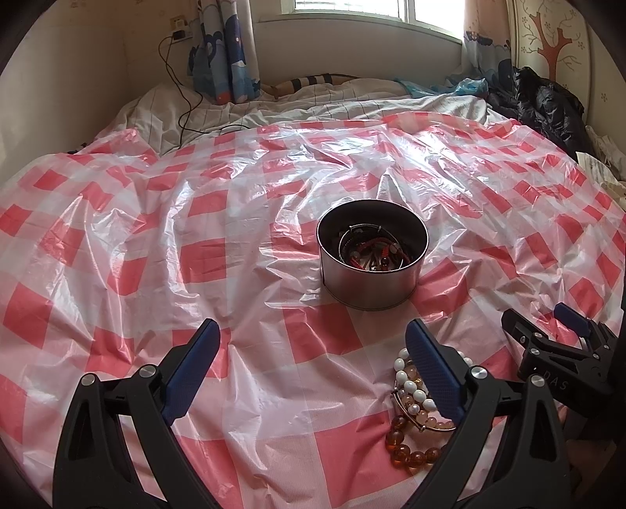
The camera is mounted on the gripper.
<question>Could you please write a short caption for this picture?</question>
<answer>A round metal container and strings of beads rest on a red-and-white checked plastic sheet.</answer>
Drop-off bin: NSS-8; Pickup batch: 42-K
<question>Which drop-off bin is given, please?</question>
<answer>NSS-8</answer>
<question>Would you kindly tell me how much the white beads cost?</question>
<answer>Sorry, the photo can't show that.</answer>
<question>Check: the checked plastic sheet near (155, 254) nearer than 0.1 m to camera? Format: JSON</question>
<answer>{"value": false}</answer>
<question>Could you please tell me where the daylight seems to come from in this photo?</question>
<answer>The window at the back</answer>
